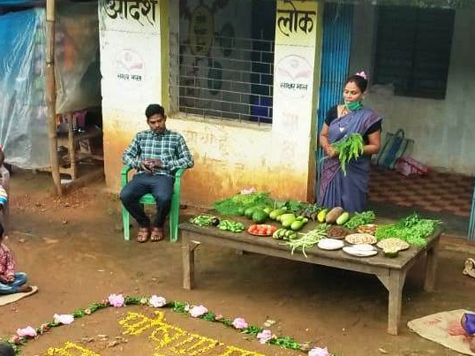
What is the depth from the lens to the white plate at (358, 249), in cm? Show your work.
Opposite edges: (342, 249), (377, 249)
Real span across the view ~ 30.8 cm
Span in the image = 377 - 342 = 35 px
Focal length ~ 870 px
Depth = focal length * real span / span in the image = 870 * 30.8 / 35 = 765.6 cm
